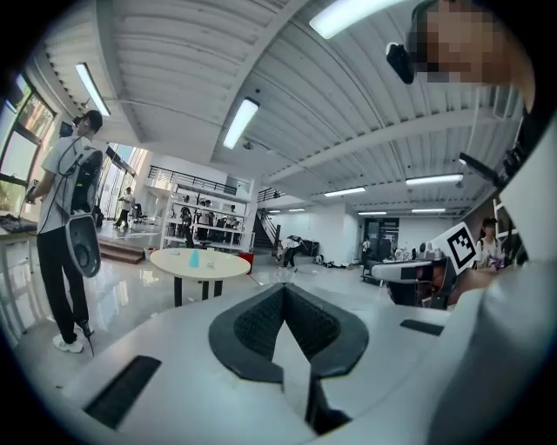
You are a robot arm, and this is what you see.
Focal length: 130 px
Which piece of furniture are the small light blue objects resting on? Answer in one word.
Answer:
Table
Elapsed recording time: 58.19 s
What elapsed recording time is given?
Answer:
The elapsed recording time given is 58.19 s.
Checking: how far is the point at (193, 258) from my camera right now?
Answer:
Approx. 3.0 ft
How far are the point at (193, 258) and the table at (214, 266) from each other?
Answer:
Approx. 0.7 ft
Along the viewing direction, how far away is the spot at pixel (266, 120)?
Answer:
Approx. 6.0 ft
Guess how far the table at (214, 266) is from the lens.
Answer:
Approx. 3.5 ft
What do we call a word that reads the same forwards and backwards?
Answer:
A word that reads the same both ways is called a palindrome.
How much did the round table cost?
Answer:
Can't tell from the photo.
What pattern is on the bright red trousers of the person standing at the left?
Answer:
The trousers are black, not red.
